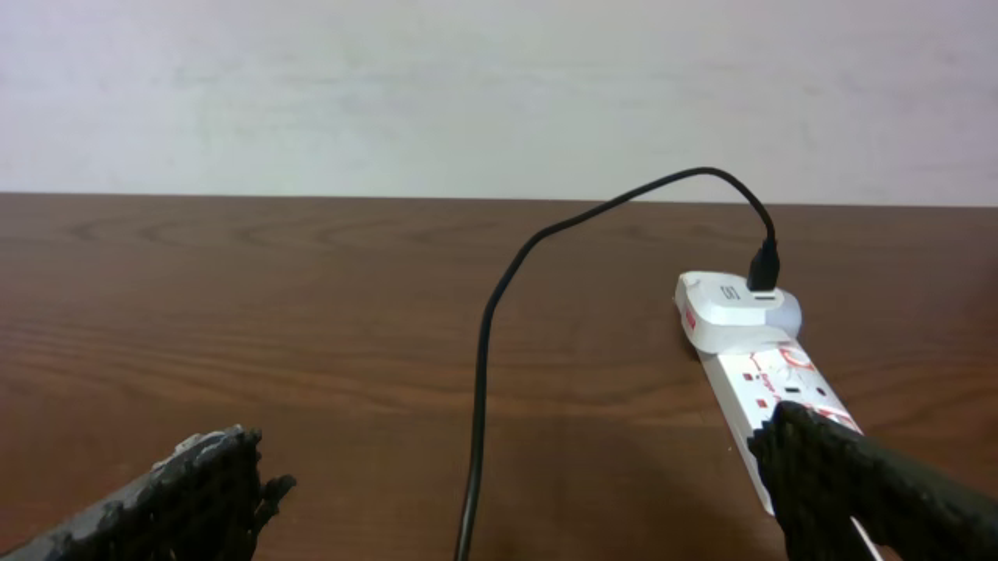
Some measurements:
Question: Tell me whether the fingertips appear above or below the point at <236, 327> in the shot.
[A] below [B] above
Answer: [A]

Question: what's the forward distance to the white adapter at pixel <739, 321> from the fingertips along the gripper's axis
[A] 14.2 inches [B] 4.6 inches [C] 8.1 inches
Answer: [C]

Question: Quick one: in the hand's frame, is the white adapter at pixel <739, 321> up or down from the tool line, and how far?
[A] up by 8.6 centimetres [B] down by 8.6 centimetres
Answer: [B]

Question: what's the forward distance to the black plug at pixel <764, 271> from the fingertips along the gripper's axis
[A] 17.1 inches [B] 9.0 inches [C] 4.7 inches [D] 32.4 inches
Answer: [B]

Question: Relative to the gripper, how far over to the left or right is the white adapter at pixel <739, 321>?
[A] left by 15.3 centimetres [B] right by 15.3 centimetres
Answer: [B]

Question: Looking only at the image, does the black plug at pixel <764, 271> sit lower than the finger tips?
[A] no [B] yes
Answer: [A]

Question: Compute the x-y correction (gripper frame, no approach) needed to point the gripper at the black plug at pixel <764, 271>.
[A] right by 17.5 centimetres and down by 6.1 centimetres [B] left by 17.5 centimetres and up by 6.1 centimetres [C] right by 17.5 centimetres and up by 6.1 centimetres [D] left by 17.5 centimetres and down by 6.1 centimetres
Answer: [A]

